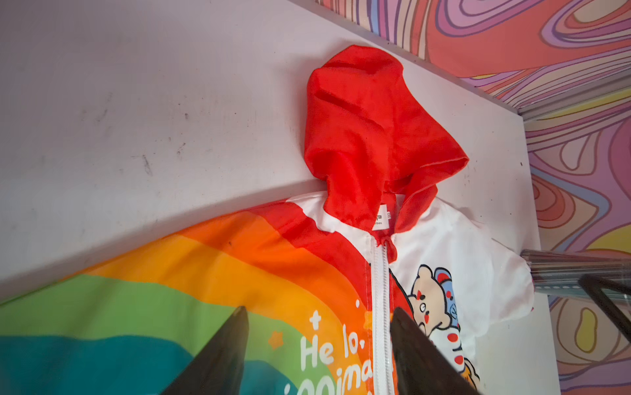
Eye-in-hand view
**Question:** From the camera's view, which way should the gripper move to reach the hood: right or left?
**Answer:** Right.

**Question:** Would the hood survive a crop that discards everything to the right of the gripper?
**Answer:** No.

